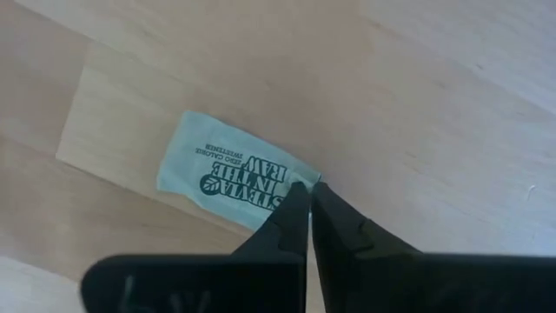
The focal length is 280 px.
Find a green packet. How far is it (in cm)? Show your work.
Location: (222, 168)
Edge pixels: (220, 215), (255, 137)
Size in the image = √((255 − 220)² + (215 − 137)²) = 85 px
Actual size ≈ 3.2 cm
Depth = focal length × actual size / size in the image = 280 × 3.2 / 85 = 10.5 cm
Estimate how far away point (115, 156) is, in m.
0.103
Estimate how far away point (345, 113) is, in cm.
10.4
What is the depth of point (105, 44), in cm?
9.5
